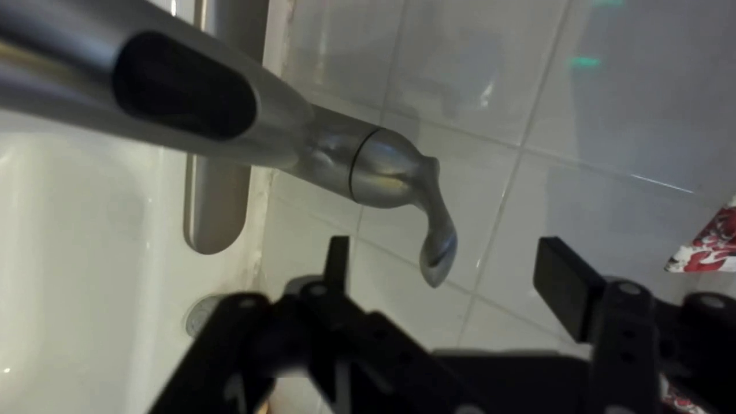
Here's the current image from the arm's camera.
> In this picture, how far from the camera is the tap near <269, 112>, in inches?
Around 5.5 in.
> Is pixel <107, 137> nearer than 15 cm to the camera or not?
No.
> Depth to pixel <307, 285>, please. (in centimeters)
Around 12.2 cm.
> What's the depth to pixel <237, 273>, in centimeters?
Around 44.1 cm.
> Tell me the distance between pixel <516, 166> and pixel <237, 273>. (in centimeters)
Around 29.9 cm.
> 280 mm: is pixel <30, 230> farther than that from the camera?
Yes.
